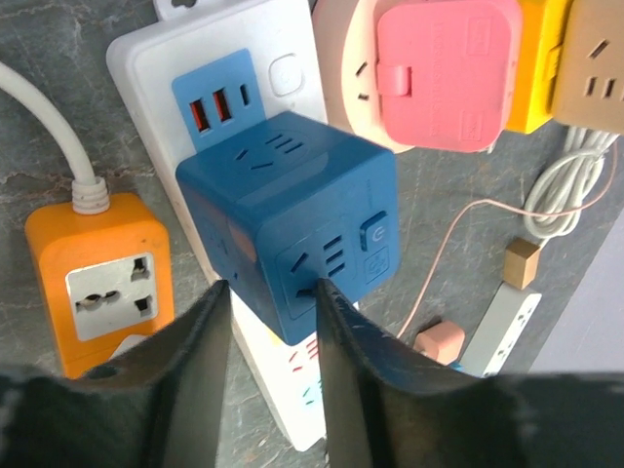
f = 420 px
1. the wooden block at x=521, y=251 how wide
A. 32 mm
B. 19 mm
A
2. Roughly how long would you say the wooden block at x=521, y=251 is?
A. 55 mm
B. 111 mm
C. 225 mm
A
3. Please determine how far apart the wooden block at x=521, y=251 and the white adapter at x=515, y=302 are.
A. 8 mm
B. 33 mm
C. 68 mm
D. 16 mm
C
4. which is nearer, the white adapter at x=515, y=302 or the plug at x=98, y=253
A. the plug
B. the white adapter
A
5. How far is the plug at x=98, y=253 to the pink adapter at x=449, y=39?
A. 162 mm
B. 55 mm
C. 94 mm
A
